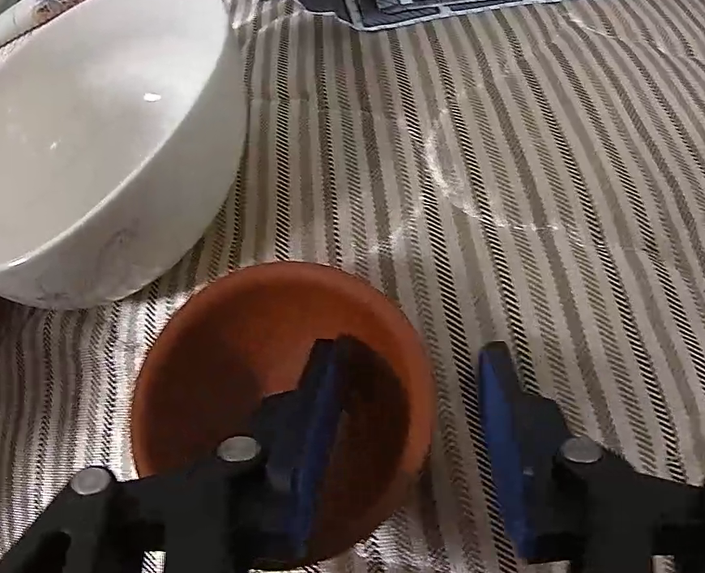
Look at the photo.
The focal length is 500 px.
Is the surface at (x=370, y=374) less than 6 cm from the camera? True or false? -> False.
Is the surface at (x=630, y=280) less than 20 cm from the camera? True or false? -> True.
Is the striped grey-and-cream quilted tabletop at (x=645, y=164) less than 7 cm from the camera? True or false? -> False.
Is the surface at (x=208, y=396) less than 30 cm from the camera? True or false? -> True.
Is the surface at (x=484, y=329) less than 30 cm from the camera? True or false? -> True.
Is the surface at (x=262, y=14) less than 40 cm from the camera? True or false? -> True.
